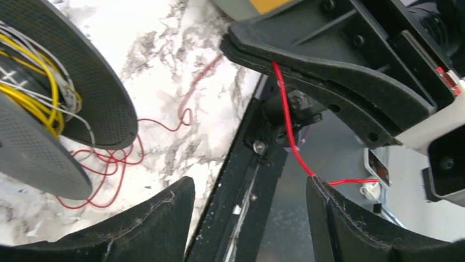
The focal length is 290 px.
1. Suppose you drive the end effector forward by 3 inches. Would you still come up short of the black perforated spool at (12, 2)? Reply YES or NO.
YES
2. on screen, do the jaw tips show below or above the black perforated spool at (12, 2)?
below
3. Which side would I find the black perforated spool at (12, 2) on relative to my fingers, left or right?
left
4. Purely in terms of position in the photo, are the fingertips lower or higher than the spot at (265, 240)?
higher
